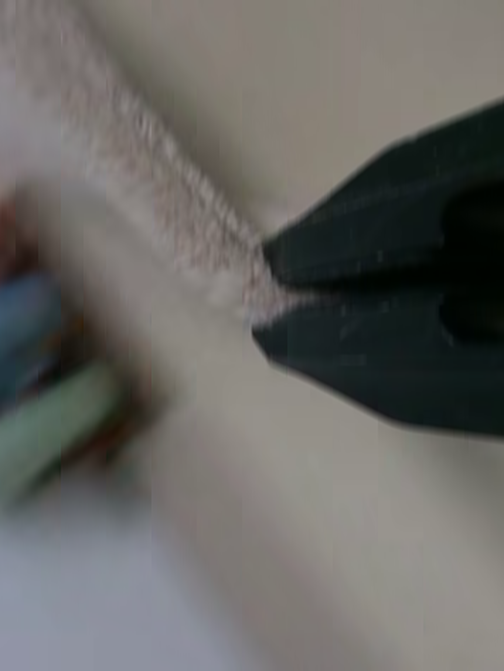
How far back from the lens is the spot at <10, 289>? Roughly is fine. Roughly 41cm.
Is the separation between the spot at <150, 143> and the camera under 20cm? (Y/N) Y.
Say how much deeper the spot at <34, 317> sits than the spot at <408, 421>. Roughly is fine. Roughly 34cm.
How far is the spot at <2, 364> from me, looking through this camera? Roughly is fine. Roughly 39cm.
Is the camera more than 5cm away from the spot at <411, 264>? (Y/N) Y.
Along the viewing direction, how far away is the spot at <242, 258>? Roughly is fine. Roughly 9cm.
